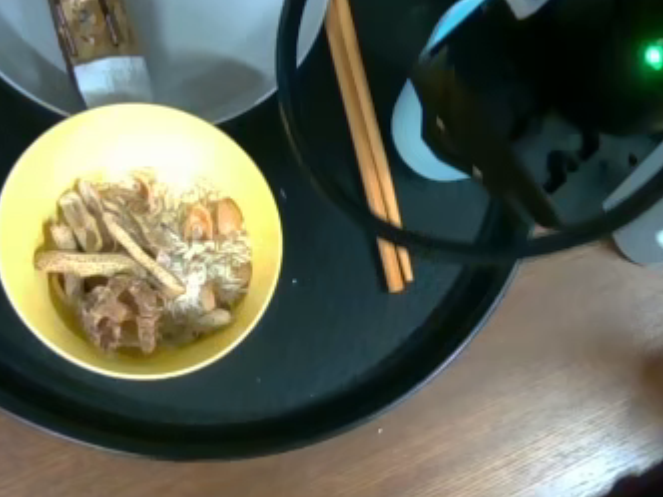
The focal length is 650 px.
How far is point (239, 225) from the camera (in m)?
0.325
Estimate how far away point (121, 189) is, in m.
0.315
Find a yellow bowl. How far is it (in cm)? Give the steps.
Pixel: (123, 137)
Edge pixels: (138, 105), (138, 379)
Span in the image = 379 - 105 = 274 px
Actual span ≈ 12.1 cm
Depth = focal length * actual span / span in the image = 650 * 12.1 / 274 = 28.7 cm
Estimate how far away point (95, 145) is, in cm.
29.7
